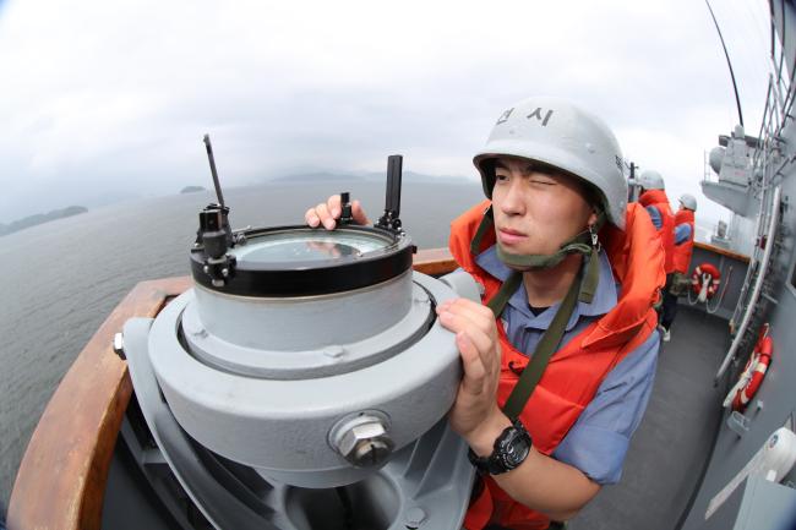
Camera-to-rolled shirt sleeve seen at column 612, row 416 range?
~0.585 meters

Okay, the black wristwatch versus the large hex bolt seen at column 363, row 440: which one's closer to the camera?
the large hex bolt

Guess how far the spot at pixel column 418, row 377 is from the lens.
~0.361 meters

